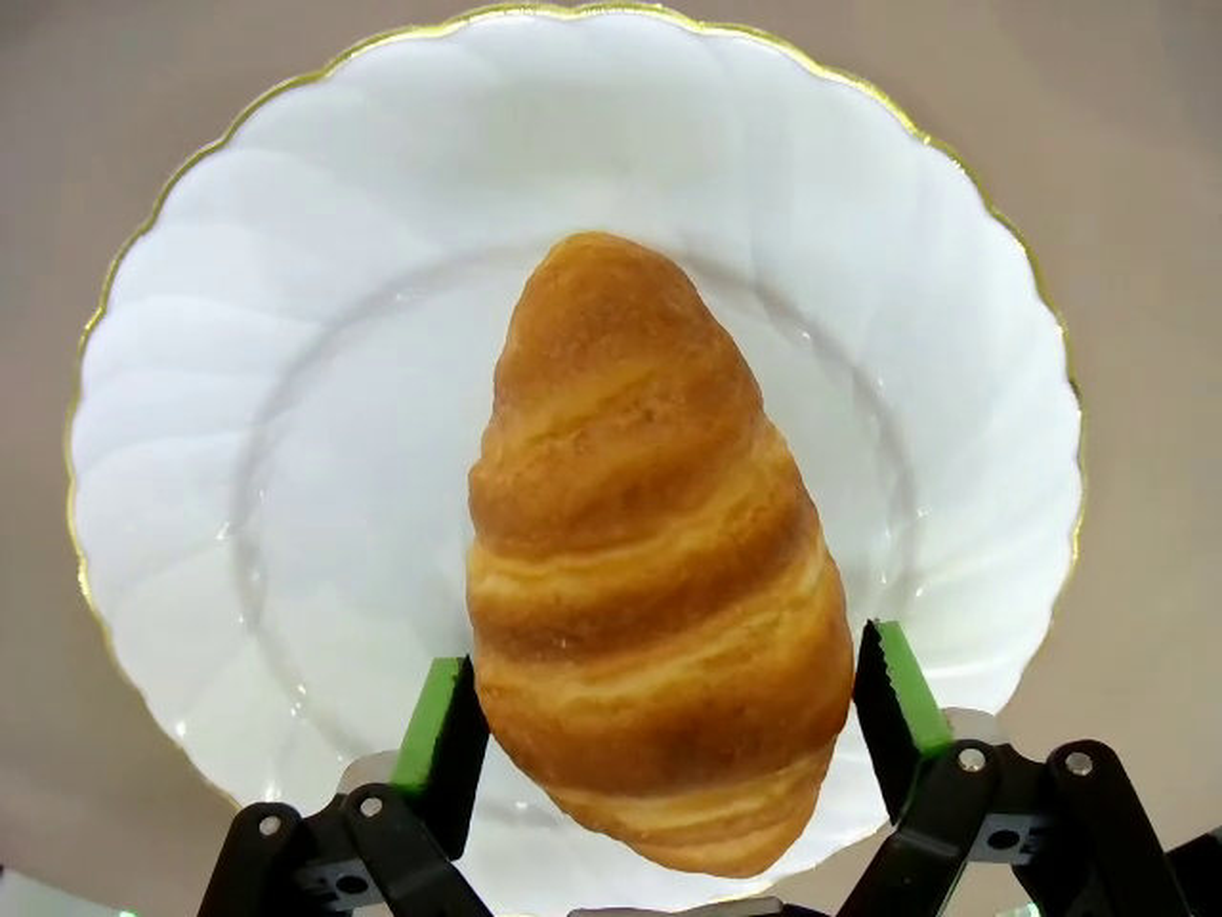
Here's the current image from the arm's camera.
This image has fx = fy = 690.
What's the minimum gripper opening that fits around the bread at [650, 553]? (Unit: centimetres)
6.1 cm

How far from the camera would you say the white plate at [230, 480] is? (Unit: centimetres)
12.1 cm

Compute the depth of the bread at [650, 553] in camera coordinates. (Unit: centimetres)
9.9 cm

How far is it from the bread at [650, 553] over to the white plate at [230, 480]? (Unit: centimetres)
8.3 cm

